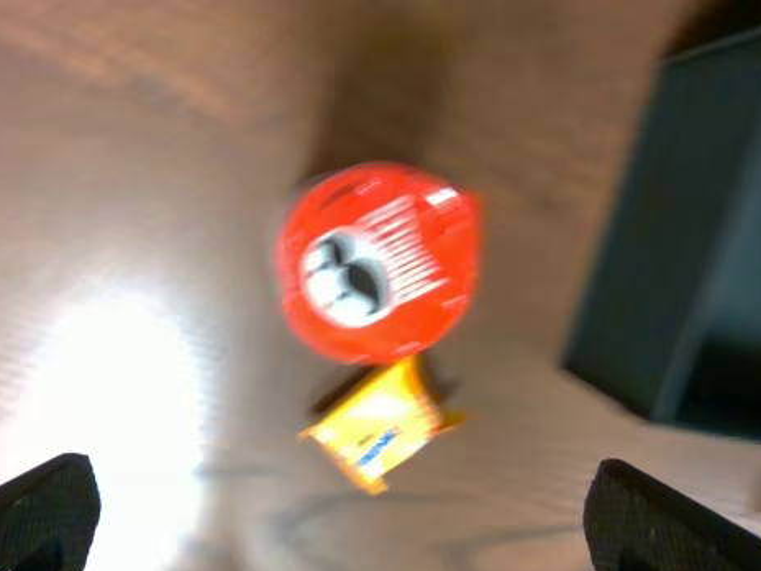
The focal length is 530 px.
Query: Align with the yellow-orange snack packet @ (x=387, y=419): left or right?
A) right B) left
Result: A
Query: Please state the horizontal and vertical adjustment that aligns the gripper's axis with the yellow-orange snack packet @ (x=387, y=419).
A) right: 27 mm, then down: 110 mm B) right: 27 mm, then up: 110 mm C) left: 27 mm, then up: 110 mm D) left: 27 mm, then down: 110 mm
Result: A
